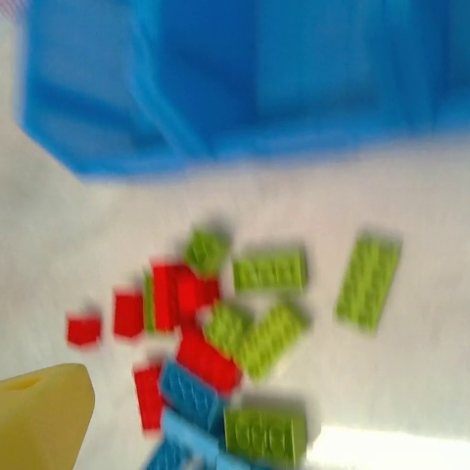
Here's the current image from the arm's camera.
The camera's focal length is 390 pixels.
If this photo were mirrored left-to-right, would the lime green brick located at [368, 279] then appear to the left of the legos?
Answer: yes
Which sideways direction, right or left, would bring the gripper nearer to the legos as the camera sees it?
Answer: left
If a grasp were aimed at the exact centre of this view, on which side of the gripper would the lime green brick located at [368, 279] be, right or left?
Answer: right
